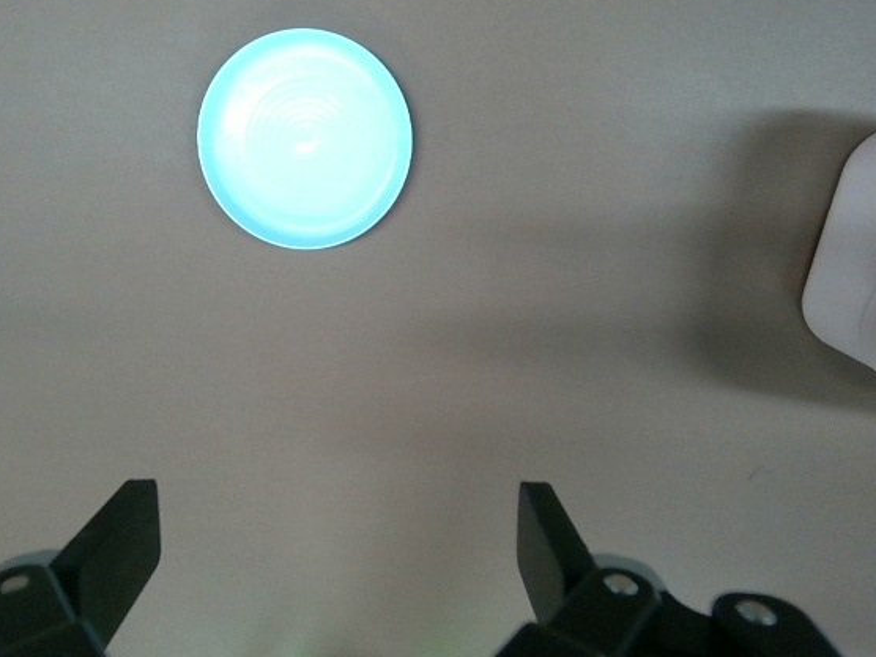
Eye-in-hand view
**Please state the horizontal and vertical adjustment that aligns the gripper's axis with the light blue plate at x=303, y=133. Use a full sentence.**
In the gripper's frame, pointing the fingers straight at the light blue plate at x=303, y=133 calls for a shift of 5.5 centimetres left and 16.3 centimetres up.

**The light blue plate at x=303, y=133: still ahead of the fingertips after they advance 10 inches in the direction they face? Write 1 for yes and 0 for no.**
1

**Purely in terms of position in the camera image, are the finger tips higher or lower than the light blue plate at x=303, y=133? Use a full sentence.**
The finger tips are lower in the camera image.

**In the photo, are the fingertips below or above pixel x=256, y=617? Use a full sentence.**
In the photo, the fingertips are above pixel x=256, y=617.

